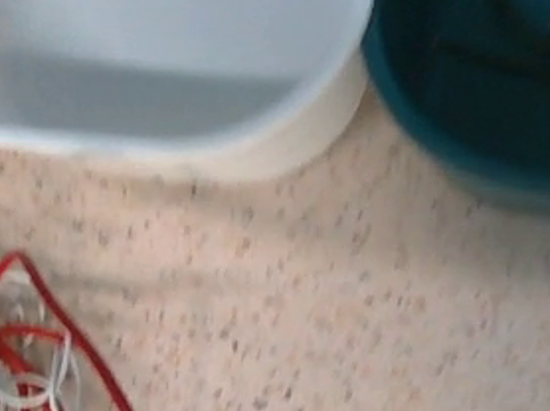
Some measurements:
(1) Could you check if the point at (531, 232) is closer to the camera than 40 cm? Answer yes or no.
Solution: yes
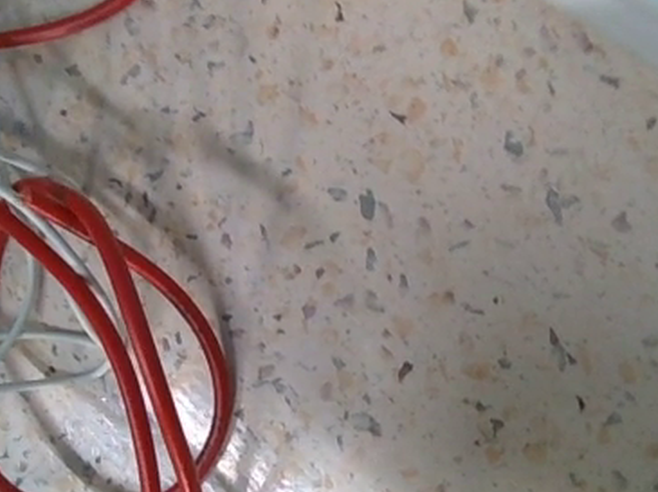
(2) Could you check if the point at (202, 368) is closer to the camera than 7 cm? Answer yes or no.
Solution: no
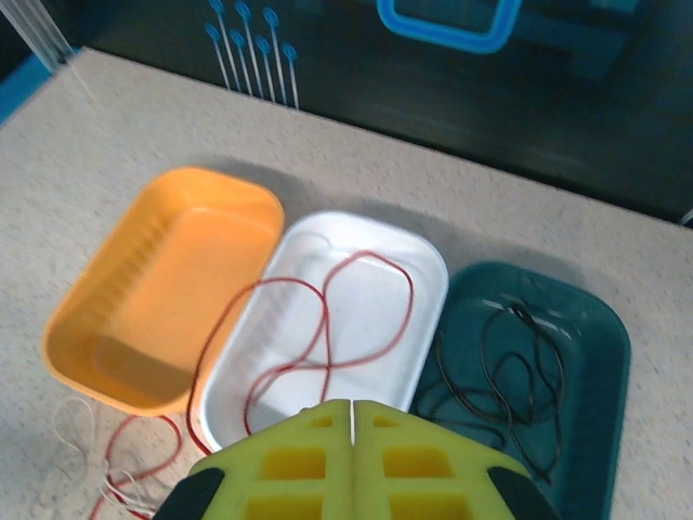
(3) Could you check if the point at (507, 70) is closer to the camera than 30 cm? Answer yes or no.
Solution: no
